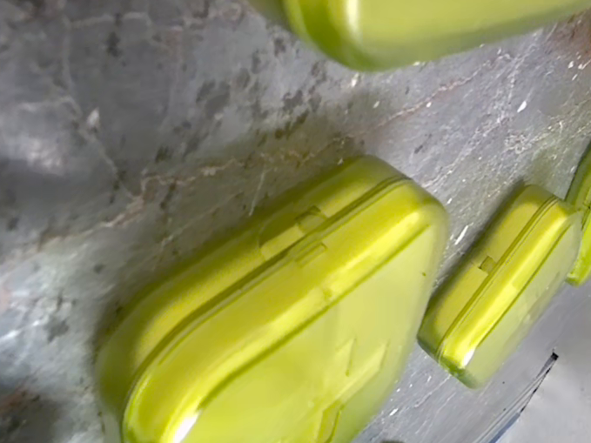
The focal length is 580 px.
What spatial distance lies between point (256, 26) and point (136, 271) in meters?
0.04

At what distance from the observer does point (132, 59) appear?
0.07 meters

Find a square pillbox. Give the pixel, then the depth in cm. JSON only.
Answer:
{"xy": [271, 361], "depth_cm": 9.3}

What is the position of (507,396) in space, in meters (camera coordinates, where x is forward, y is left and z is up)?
(0.566, -0.185, -0.143)

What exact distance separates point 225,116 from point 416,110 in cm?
5.7

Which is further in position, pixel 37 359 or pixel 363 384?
pixel 363 384

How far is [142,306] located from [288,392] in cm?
3.0

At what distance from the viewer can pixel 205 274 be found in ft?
0.30

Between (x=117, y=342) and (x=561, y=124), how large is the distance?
0.18 meters

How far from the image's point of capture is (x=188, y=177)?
0.279 feet

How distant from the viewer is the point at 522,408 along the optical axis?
0.75 m

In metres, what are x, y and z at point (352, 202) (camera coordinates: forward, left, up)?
(0.107, -0.010, 0.004)

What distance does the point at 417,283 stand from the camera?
4.83 inches

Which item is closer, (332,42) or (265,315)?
(332,42)

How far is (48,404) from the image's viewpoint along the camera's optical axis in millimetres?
90

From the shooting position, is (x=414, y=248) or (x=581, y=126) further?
(x=581, y=126)

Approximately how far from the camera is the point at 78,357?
8.9cm

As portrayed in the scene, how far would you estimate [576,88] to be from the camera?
20.5 centimetres
